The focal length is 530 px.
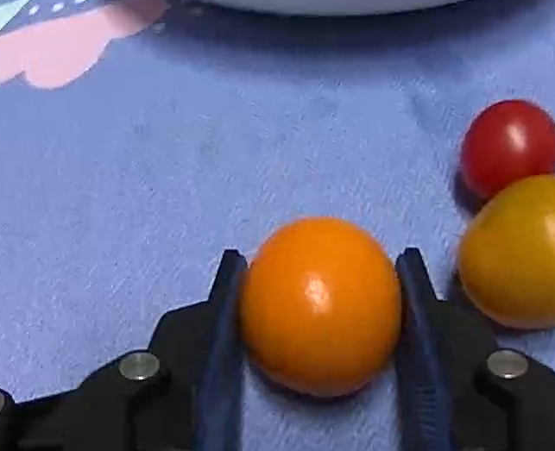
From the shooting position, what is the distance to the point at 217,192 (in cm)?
15.7

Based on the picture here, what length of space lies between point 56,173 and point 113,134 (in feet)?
0.078

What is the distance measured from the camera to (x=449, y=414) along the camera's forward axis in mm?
76

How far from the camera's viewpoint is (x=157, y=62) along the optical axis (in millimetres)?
190

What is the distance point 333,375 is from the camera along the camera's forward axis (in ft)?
0.338

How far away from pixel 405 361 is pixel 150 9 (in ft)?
0.571

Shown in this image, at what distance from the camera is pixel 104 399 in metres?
0.078

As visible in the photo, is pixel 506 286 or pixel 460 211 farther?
pixel 460 211

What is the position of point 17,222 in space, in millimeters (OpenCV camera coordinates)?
(-84, 2, 158)

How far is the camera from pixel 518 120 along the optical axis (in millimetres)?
128

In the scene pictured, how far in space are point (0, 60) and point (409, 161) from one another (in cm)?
17.8

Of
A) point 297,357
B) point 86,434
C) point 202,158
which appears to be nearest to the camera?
point 86,434

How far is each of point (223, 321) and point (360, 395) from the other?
1.65 inches

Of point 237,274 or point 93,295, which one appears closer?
point 237,274

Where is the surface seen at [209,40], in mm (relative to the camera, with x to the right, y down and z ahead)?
(-27, -70, 193)

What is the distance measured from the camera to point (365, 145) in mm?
159

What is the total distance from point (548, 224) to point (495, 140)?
0.110 ft

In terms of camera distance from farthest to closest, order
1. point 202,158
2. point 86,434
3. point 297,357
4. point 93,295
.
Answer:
1. point 202,158
2. point 93,295
3. point 297,357
4. point 86,434

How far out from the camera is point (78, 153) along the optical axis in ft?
0.561

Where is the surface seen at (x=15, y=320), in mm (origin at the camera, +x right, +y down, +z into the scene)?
(-76, 30, 141)

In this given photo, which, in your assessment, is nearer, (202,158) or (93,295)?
(93,295)

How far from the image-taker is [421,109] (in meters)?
0.164

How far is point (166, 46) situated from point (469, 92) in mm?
115
